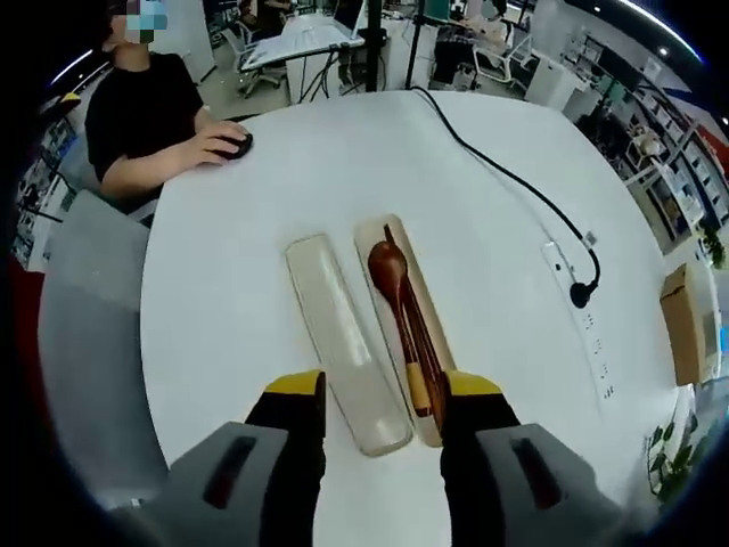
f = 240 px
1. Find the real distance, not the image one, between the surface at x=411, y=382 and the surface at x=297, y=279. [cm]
approx. 15.4 cm
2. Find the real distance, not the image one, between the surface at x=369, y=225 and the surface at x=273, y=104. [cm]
approx. 237.4 cm
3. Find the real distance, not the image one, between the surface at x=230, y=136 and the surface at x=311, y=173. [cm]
approx. 17.4 cm
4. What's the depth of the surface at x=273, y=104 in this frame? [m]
approx. 1.804 m
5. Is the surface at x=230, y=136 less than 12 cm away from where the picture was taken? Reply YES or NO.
NO
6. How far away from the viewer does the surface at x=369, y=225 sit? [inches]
approx. 11.0 in
